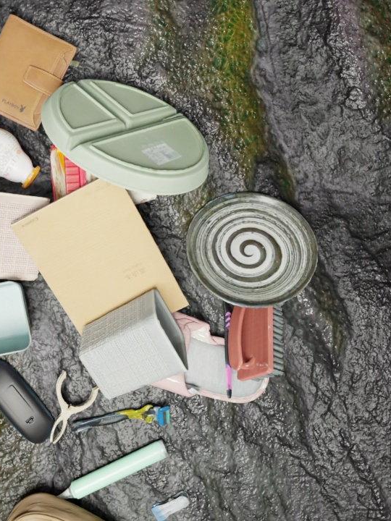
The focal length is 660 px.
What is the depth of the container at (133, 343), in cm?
84.8
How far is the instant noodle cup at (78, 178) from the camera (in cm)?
89.3
